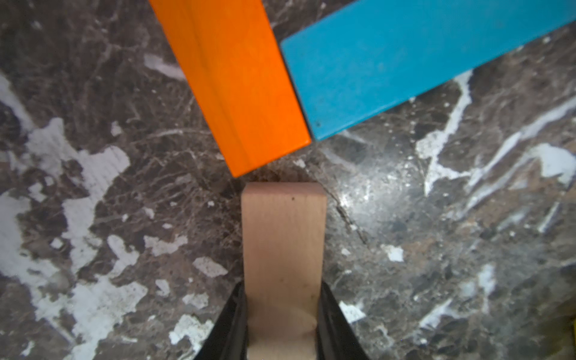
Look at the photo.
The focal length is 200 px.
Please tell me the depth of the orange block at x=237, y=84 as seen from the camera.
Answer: 2.3 inches.
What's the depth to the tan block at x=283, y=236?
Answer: 2.8 inches.
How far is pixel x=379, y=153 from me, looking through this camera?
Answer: 3.1 inches.
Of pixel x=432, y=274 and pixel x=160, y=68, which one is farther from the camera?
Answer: Pixel x=432, y=274.
